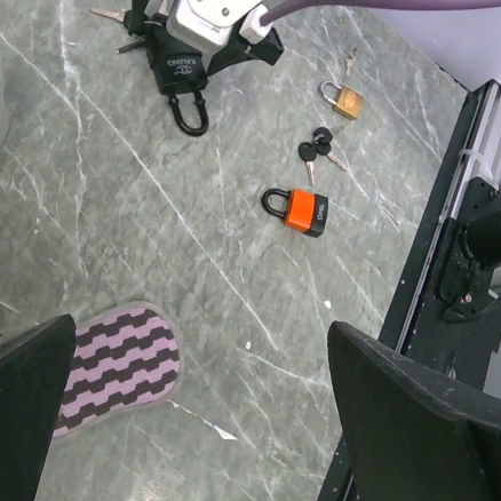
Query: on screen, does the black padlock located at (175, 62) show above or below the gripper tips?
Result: Above
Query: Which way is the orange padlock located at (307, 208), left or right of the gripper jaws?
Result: right
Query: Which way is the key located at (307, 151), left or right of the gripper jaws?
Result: right
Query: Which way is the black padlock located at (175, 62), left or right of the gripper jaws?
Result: left
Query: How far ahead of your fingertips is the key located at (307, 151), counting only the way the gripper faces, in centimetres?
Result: 36.8
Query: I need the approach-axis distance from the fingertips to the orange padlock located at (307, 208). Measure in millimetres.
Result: 284
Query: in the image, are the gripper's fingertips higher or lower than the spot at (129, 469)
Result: Higher
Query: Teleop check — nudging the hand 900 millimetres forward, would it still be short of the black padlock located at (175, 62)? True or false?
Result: False
